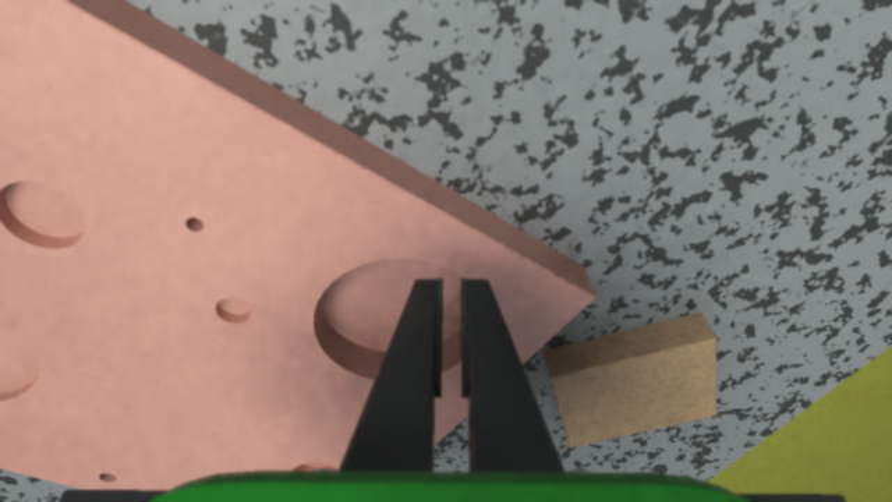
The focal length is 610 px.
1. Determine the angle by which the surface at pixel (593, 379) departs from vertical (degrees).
90
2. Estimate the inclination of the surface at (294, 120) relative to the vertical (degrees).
1
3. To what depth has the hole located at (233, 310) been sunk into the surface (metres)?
0.004
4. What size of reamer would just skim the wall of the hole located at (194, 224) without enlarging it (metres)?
0.005
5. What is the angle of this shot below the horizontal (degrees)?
53
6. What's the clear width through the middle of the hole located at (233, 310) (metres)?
0.010
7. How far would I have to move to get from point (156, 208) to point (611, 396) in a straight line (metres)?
0.163
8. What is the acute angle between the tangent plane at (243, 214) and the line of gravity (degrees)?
90
